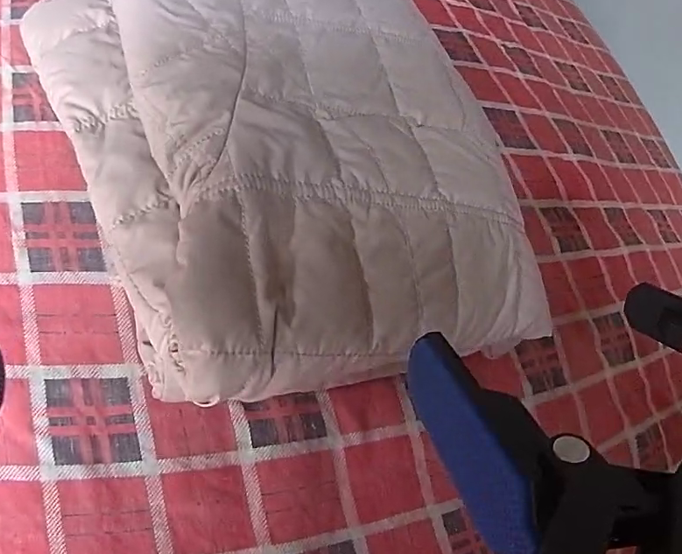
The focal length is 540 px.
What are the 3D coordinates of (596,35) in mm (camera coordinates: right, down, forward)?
(391, -318, 658)

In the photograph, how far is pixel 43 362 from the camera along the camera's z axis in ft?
0.70

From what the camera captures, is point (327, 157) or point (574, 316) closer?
point (327, 157)

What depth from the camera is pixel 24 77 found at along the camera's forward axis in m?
0.27

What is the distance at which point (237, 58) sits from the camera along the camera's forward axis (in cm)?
22.3

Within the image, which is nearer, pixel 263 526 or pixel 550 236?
pixel 263 526

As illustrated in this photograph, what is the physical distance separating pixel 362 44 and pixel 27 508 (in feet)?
0.94

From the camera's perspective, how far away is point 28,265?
0.23 meters

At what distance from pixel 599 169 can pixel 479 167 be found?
28.3 cm

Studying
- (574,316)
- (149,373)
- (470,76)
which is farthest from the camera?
(470,76)

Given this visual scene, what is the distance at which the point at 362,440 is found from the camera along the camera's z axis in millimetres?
264

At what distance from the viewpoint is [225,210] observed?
0.18m

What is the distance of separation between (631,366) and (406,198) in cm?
28.0

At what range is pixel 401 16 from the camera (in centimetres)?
31.2

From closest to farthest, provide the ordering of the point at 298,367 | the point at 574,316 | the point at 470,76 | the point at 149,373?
the point at 298,367 < the point at 149,373 < the point at 574,316 < the point at 470,76

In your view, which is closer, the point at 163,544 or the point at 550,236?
the point at 163,544

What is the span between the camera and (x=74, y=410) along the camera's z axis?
0.21m

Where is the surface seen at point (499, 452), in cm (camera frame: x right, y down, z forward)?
(2.7, 2.9, 8.3)

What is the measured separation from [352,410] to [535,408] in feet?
0.44

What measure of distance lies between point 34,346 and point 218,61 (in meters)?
0.15

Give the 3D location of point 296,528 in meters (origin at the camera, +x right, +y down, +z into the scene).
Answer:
(-0.015, 0.119, 0.234)

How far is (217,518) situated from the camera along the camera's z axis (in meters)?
0.22

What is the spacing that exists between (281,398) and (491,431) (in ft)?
0.59
